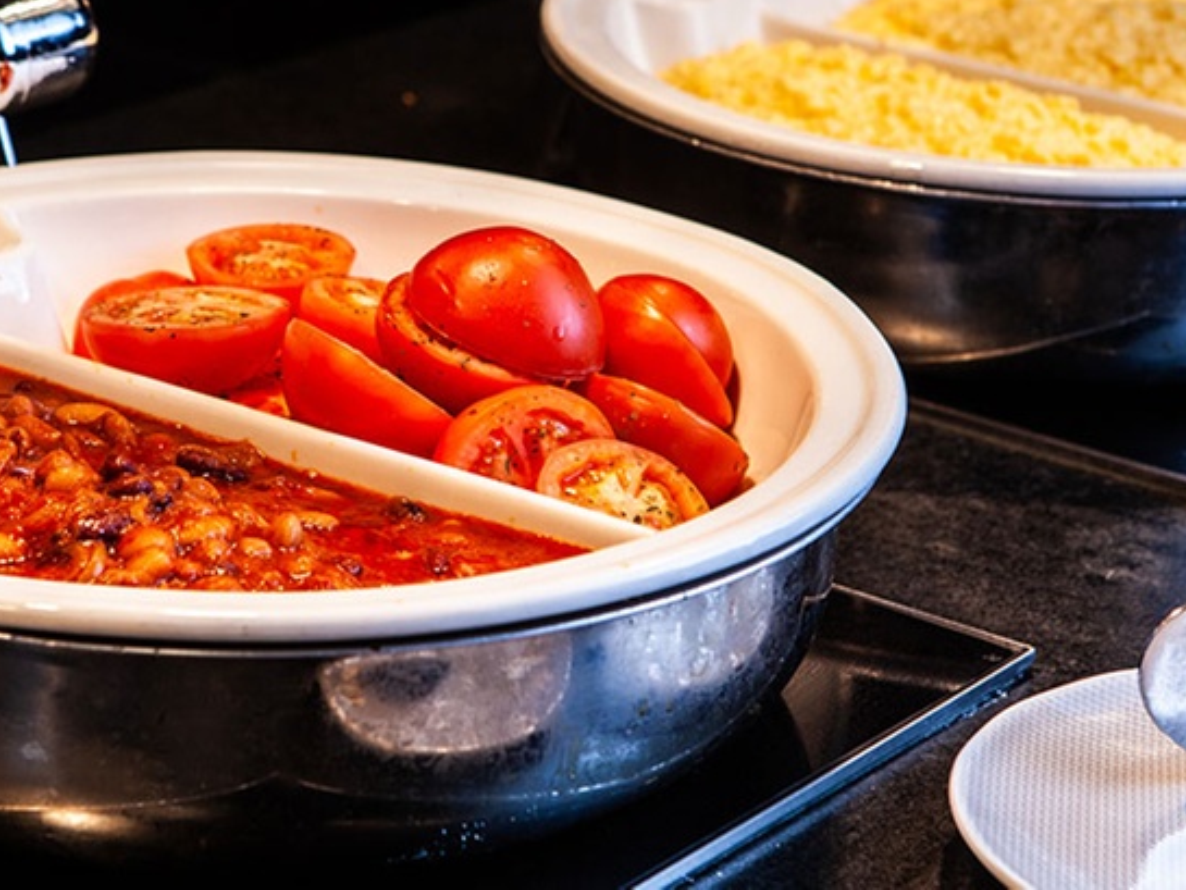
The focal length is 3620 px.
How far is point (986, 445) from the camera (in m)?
1.136
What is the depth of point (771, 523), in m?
0.861
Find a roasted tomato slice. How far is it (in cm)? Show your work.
Location: (188, 334)
Edge pixels: (77, 329), (281, 336)
Size in pixels = √((281 - 77)² + (336 - 329)²) = 204 px
Actual size ≈ 5.7 cm
Distance from the camera = focal length · actual size / size in pixels = 3620 · 5.7 / 204 = 101.1 cm
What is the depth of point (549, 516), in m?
0.902
